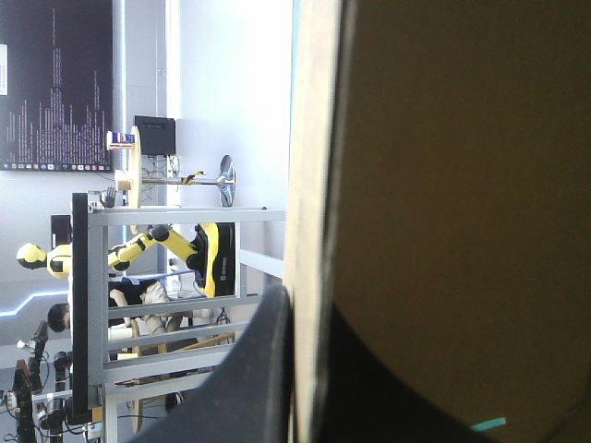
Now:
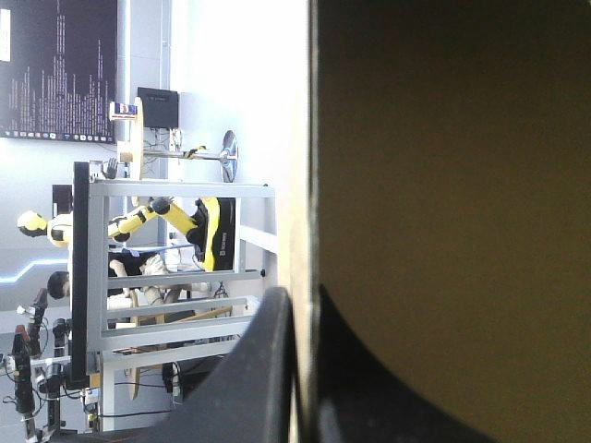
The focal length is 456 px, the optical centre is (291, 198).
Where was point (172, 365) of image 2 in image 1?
[175, 395]
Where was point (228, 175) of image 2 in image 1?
[226, 200]
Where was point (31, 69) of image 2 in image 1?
[29, 102]
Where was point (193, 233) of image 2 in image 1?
[193, 259]
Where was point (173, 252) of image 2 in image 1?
[173, 279]
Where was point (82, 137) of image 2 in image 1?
[80, 167]
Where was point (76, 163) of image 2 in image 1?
[74, 194]
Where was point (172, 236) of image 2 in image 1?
[172, 263]
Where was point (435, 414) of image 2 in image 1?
on the gripper
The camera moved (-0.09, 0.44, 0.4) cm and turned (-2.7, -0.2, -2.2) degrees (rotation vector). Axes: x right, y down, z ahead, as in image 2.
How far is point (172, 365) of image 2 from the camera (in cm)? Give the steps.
In image 1: (175, 395)
Lens distortion: small
Without the rotation = (175, 395) rotated by (2.7, 0.2, 2.2) degrees = (172, 365)
Shift in x = 172 - 172 = 0 px, too small to triangulate
Estimated depth ≈ 233.0 cm
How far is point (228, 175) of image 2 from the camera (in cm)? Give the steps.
In image 1: (226, 200)
Lens distortion: small
Without the rotation = (226, 200) rotated by (2.7, 0.2, 2.2) degrees = (228, 176)
Shift in y = 176 - 175 = 1 px, too small to triangulate
Estimated depth ≈ 384.8 cm
